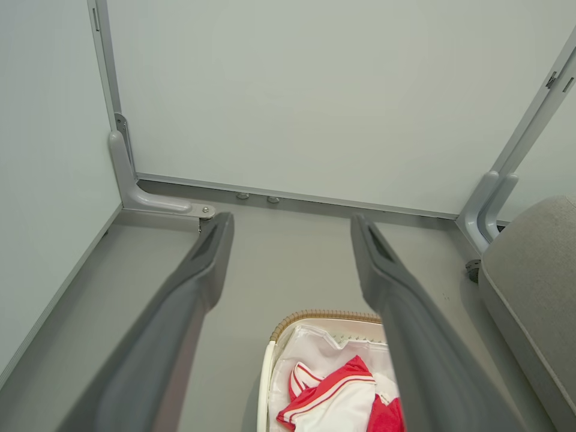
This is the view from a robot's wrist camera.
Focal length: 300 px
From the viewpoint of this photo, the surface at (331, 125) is 69.3 cm away.
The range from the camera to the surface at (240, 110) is 66.3 cm.
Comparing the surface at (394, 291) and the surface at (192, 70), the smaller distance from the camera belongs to the surface at (394, 291).
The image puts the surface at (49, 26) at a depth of 35.4 cm.
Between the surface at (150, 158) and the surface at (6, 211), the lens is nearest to the surface at (6, 211).
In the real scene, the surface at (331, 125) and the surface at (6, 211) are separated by 61.1 cm, point to point.
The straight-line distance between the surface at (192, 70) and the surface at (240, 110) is 13.0 cm.
